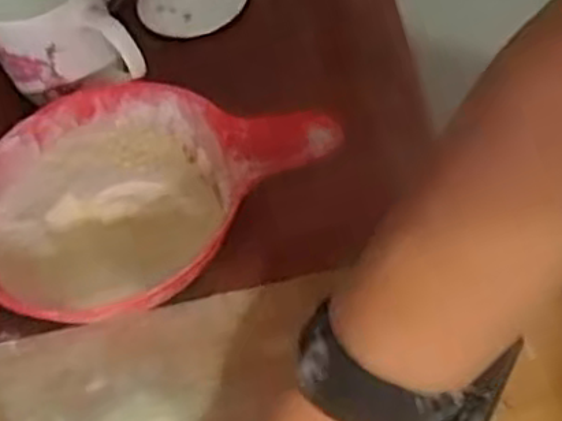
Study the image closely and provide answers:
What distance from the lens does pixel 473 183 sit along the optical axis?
0.29 metres

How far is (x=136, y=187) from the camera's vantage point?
594mm

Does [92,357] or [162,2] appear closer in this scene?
[92,357]

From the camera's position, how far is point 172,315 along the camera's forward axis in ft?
1.78

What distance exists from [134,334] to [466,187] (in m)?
0.29

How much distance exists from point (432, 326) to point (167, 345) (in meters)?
0.24

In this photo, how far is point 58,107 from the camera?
0.61 metres

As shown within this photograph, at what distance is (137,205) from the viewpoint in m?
0.59

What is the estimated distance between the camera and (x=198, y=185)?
1.920 ft

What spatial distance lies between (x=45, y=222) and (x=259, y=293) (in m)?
0.14

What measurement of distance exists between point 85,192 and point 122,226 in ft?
0.12

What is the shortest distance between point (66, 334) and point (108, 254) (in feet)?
0.17

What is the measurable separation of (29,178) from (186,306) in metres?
0.14

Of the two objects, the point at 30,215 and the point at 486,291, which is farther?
the point at 30,215

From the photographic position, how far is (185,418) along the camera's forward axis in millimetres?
502

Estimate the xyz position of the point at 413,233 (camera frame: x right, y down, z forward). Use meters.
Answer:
(0.046, 0.008, 0.305)

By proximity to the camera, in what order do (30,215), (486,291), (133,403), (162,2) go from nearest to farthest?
(486,291)
(133,403)
(30,215)
(162,2)

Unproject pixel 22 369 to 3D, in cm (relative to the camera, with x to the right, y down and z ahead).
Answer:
(-14.0, 8.7, 53.6)

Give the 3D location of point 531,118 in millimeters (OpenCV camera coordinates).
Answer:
(81, -29, 279)

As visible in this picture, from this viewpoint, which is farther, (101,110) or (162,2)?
(162,2)

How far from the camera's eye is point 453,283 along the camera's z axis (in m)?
0.31

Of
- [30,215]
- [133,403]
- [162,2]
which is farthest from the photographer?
[162,2]

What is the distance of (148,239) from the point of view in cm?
57.2
